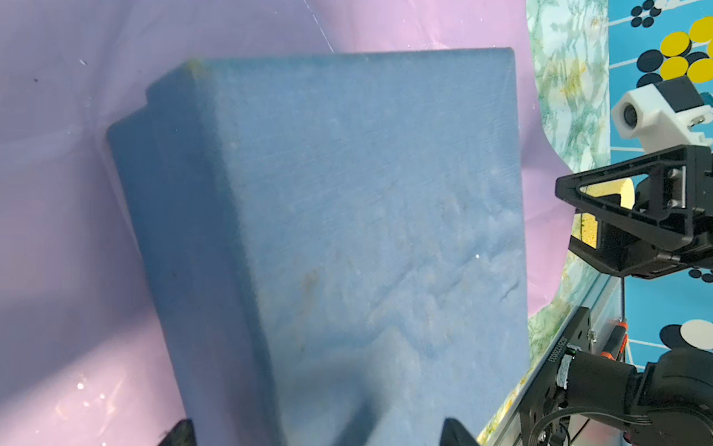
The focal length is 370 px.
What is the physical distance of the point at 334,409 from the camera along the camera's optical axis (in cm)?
9.1

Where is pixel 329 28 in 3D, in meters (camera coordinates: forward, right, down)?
(0.178, -0.014, -0.087)

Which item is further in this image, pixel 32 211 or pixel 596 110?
pixel 596 110

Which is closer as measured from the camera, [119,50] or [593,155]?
[119,50]

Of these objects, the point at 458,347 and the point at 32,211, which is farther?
the point at 458,347

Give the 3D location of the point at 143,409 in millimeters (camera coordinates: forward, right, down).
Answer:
(124, -75, 61)

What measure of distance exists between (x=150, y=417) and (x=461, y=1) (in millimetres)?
286

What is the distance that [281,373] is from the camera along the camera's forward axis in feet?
0.26

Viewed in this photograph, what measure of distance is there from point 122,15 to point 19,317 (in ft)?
0.30

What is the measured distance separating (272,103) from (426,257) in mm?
67

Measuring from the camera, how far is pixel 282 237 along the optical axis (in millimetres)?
78

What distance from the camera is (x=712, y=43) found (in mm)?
530

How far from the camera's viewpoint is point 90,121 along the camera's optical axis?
0.11m

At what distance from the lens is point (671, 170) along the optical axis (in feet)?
0.91

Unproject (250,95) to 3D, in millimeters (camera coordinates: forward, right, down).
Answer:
(71, -21, -23)

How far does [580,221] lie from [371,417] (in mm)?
341

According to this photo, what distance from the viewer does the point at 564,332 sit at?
1.541ft

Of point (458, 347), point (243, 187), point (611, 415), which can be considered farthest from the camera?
point (611, 415)

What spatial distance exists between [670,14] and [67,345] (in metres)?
0.73

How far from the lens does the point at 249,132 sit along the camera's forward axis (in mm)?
71

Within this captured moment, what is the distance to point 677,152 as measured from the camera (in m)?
0.28

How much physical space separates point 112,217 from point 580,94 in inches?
19.98

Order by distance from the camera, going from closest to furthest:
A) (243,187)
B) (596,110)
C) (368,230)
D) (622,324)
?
1. (243,187)
2. (368,230)
3. (596,110)
4. (622,324)
